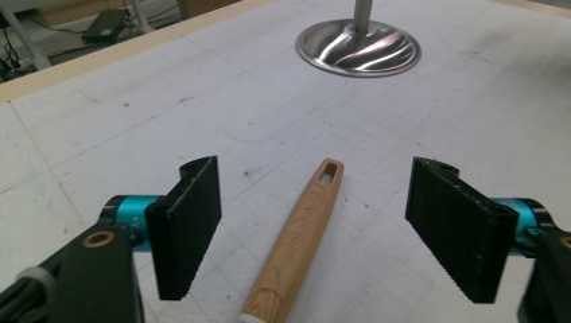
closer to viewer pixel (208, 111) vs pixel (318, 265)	pixel (318, 265)
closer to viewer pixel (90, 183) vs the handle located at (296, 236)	the handle located at (296, 236)
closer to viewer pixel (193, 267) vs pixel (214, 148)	pixel (193, 267)
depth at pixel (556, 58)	330 mm
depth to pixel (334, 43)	343 mm
